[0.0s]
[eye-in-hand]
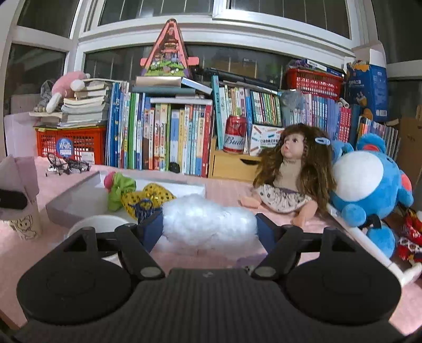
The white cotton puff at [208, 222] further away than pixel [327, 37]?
No
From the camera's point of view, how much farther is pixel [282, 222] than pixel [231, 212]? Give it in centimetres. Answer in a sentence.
The camera's distance to pixel [282, 222] is greater than its distance to pixel [231, 212] by 25.5 cm.
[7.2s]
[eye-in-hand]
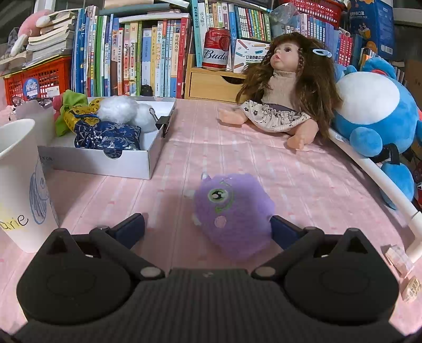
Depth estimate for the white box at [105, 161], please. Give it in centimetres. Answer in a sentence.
The scene depth at the white box at [105, 161] is 18.6 cm.
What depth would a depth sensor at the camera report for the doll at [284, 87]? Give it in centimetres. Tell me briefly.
The depth of the doll at [284, 87] is 33.5 cm.
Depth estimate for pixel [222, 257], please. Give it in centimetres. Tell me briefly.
The distance between the lens and pixel [222, 257] is 13.0 cm.
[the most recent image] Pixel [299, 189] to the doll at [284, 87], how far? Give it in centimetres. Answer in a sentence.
distance from pixel [299, 189] to the doll at [284, 87] is roughly 21.7 cm
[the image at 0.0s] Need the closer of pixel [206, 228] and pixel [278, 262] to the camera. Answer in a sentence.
In the depth comparison of pixel [206, 228] and pixel [278, 262], the closer one is pixel [278, 262].
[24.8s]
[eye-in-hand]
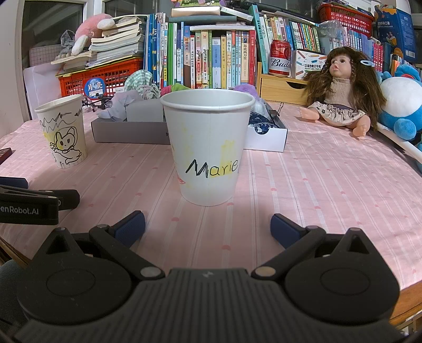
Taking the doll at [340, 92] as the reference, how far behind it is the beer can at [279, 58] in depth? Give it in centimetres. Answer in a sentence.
The offset in depth of the beer can at [279, 58] relative to the doll at [340, 92] is 10.9 cm.
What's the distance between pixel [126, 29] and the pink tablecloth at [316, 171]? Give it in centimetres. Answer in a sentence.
Between pixel [126, 29] and the pink tablecloth at [316, 171], the distance is 67.8 cm.
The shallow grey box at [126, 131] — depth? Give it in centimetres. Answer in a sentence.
The scene depth at the shallow grey box at [126, 131] is 26.8 cm.
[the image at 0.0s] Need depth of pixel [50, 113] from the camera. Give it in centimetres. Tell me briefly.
Along the camera's viewing axis, pixel [50, 113] is 51.6 cm out.
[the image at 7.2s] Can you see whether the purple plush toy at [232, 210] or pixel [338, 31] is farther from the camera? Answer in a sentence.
Looking at the purple plush toy at [232, 210] and pixel [338, 31], the one further back is pixel [338, 31].
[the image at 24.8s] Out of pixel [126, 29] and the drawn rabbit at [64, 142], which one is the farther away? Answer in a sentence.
Of pixel [126, 29] and the drawn rabbit at [64, 142], the one farther from the camera is pixel [126, 29].
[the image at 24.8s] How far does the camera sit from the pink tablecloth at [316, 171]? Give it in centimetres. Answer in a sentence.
The pink tablecloth at [316, 171] is at a depth of 22.1 cm.
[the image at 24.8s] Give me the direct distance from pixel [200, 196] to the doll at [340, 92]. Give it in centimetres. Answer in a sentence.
The doll at [340, 92] lies at a distance from pixel [200, 196] of about 44.2 cm.
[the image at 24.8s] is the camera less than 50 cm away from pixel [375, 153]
Yes
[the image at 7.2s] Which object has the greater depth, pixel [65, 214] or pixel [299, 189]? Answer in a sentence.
Between pixel [65, 214] and pixel [299, 189], the greater distance from the camera belongs to pixel [299, 189].
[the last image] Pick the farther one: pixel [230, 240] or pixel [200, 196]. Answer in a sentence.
When pixel [230, 240] and pixel [200, 196] are compared by camera distance, the farther is pixel [200, 196].
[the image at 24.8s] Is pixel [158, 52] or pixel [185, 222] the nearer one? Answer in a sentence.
Of pixel [158, 52] and pixel [185, 222], nearest the camera position is pixel [185, 222].
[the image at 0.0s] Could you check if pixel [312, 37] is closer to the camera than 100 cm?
Yes
